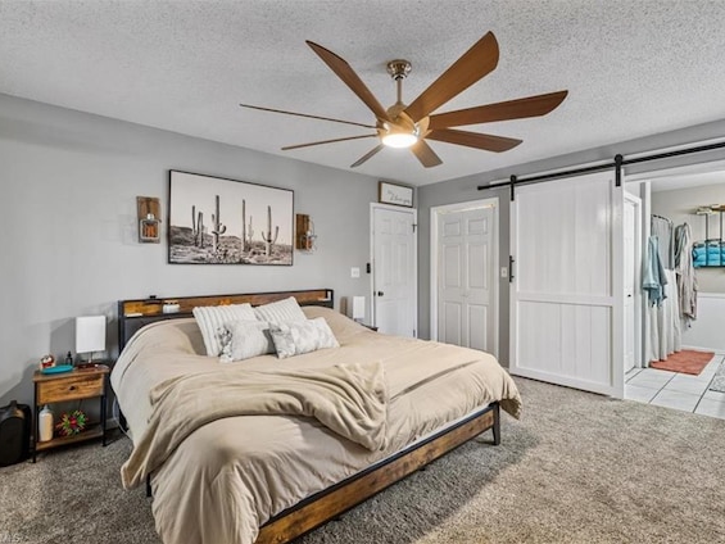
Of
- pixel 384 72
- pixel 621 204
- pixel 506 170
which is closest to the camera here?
pixel 384 72

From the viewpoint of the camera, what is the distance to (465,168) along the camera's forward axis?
474 centimetres

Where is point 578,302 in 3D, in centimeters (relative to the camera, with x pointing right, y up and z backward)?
(231, -32, -402)

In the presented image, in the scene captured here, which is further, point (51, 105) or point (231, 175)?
point (231, 175)

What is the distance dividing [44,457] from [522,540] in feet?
10.1

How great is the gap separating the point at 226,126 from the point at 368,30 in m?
1.84

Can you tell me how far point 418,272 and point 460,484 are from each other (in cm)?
360

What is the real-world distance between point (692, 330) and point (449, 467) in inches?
219

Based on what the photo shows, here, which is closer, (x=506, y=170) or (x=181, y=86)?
(x=181, y=86)

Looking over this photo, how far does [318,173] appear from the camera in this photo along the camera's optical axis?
14.9 ft

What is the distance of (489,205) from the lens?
484 cm

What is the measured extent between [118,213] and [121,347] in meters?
1.10

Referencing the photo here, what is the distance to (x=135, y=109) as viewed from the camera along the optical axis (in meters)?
3.06

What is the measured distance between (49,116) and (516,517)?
4129 mm

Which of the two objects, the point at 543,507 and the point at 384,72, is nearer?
the point at 543,507

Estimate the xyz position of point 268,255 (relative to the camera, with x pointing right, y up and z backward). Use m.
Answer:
(-0.98, 0.17, -4.09)

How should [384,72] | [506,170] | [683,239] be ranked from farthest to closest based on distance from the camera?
[683,239] > [506,170] > [384,72]

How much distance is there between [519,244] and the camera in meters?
4.51

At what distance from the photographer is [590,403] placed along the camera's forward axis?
3.60 metres

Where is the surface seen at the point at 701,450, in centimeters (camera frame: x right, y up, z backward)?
(242, -128, -264)

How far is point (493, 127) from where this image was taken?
10.7 ft

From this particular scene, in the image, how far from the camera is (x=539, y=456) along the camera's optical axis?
8.57 feet

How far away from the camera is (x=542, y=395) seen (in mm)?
3831
